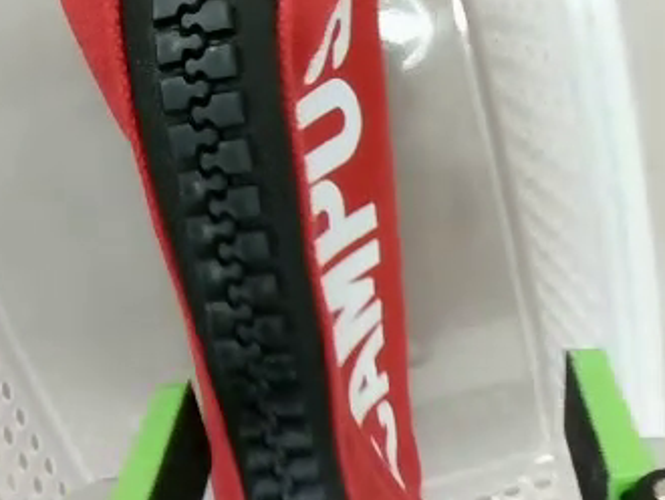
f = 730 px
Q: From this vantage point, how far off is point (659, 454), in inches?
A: 4.4 in
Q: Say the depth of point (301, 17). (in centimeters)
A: 12.6 cm
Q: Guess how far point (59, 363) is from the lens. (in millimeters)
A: 253 mm
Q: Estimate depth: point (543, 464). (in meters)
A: 0.276 m
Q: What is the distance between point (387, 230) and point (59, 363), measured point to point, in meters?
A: 0.132 m
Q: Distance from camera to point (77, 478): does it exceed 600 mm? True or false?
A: false
